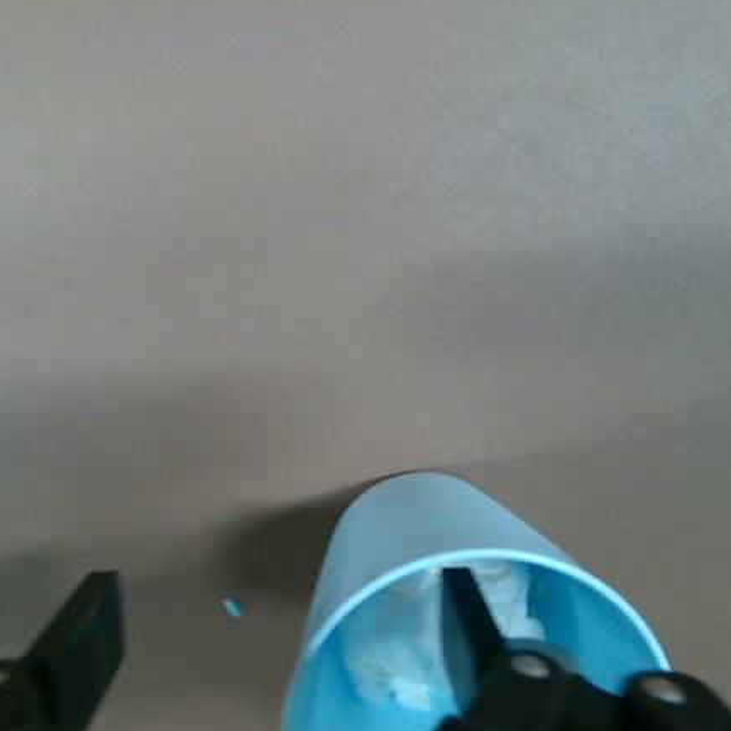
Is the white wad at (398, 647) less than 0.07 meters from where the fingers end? yep
